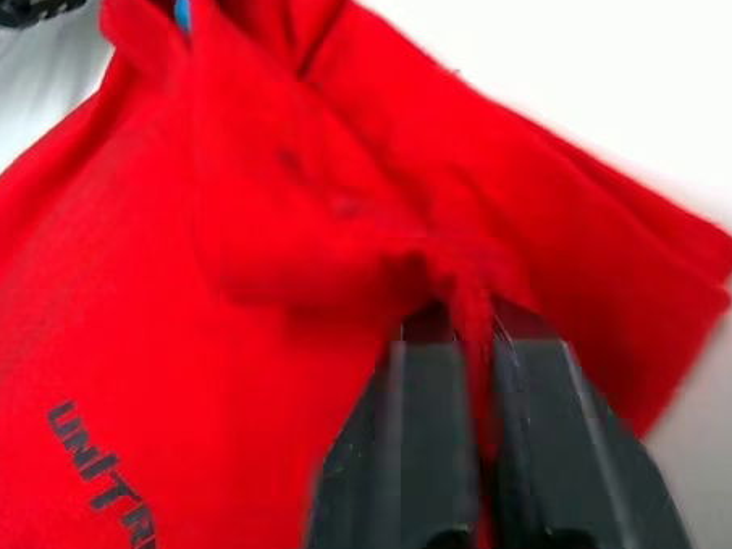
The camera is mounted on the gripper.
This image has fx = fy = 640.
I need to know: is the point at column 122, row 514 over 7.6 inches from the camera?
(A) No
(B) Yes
(A)
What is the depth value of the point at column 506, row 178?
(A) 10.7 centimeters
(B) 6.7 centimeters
(A)
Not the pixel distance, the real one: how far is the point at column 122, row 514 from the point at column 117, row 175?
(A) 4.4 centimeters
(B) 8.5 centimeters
(B)
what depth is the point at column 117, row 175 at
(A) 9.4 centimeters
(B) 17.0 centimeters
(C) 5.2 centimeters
(B)
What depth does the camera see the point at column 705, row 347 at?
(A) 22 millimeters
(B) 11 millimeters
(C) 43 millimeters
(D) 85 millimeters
(D)
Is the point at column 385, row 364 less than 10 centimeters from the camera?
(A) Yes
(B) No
(A)
